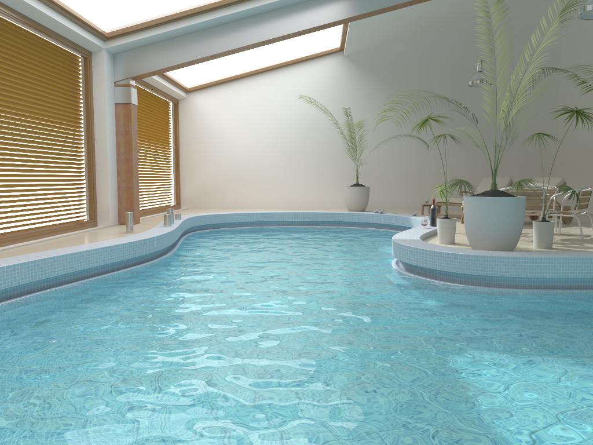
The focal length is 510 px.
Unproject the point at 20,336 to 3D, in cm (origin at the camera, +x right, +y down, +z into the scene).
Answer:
(-193, 80, 359)

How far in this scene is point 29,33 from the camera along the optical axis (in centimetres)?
738

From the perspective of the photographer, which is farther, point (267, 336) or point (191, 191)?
point (191, 191)

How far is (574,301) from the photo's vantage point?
181 inches

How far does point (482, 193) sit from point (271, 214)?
651cm

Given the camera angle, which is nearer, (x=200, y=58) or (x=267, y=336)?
(x=267, y=336)

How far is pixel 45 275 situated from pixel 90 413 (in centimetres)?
300

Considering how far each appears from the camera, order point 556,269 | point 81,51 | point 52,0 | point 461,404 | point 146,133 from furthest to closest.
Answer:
point 146,133 → point 81,51 → point 52,0 → point 556,269 → point 461,404

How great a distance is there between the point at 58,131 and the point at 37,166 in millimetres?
842

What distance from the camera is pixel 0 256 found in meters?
5.59

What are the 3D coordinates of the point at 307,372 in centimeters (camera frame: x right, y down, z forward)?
(6, 85, 292)

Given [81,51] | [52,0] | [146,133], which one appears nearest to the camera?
[52,0]

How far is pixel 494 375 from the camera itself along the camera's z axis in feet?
9.43

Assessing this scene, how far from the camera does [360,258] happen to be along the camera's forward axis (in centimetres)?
713

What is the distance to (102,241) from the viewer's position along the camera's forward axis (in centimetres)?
622

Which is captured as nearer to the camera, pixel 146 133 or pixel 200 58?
pixel 200 58

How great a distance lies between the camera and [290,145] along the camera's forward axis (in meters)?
14.1

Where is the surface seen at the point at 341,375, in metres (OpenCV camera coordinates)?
(0.25, 0.86, 2.87)

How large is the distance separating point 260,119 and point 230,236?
208 inches

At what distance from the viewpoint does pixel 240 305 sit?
176 inches

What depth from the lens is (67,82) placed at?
848 cm

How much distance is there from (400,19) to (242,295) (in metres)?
9.09

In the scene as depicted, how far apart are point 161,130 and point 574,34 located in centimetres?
1070
